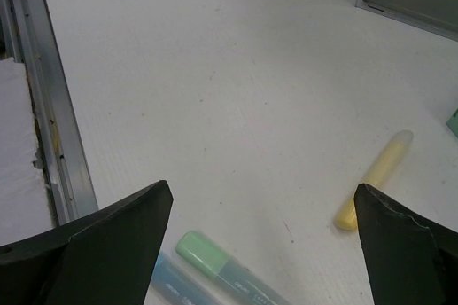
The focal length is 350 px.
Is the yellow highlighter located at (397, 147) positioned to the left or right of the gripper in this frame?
Right.
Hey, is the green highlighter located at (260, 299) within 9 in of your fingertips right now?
Yep.
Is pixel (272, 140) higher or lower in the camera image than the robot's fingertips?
Higher.
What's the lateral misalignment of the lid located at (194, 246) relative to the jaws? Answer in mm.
67 mm left.
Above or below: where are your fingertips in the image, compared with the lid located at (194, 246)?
Above.
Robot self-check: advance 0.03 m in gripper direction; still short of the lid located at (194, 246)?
Yep.
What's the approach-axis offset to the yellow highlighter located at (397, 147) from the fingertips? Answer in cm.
14.3 cm.
